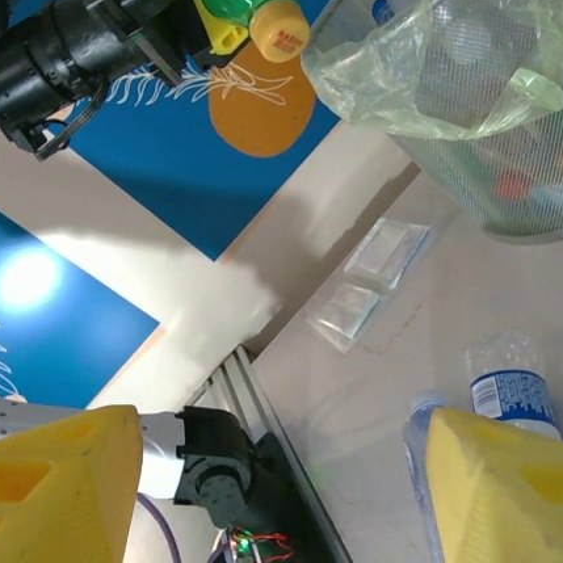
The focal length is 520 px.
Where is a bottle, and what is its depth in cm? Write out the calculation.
Pixel: (505, 362)
Edges: (473, 397), (545, 382)
Span in the image = sqrt((545 - 473)^2 + (397 - 382)^2) = 74 px
True span ≈ 5.5 cm
Depth = focal length * true span / span in the image = 520 * 5.5 / 74 = 38.6 cm
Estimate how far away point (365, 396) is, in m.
0.562
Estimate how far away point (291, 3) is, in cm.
27.8
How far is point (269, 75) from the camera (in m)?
0.715
